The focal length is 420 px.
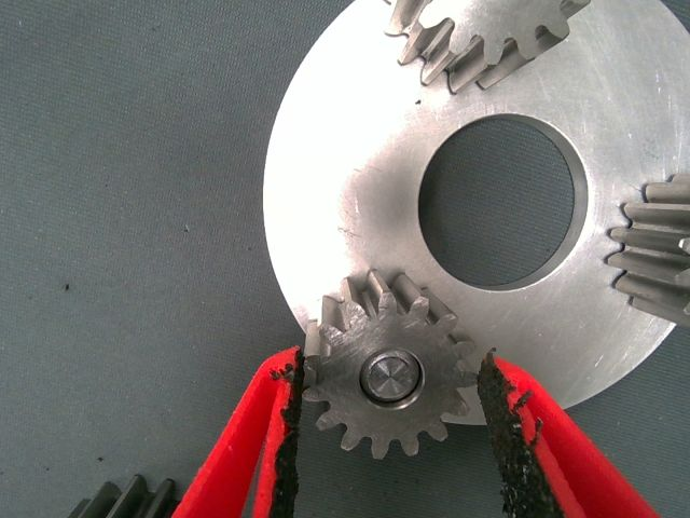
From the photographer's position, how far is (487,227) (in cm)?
13.0

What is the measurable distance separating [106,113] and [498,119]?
11.4 centimetres

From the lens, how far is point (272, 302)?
5.16 inches

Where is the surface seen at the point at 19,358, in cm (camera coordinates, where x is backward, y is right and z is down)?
(-13.0, -10.3, 2.9)

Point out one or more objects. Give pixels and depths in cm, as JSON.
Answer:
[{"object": "smaller gear", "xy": [388, 378], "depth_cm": 9.4}]

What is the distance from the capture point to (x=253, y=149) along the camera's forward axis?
123 mm

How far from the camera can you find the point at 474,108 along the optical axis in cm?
11.8

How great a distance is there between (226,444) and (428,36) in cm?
9.3

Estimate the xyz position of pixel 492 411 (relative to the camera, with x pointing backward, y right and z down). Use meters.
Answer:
(-0.089, 0.030, 0.031)

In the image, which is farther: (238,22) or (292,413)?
(238,22)

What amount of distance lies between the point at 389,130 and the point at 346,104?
0.014 m

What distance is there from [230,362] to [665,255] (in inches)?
5.05

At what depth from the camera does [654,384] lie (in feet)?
0.473

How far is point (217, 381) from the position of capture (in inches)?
5.32

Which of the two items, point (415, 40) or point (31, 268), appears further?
point (31, 268)

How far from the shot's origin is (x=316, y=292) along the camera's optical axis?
0.124m

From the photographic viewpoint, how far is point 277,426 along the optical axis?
2.78 inches

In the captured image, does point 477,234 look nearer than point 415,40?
No
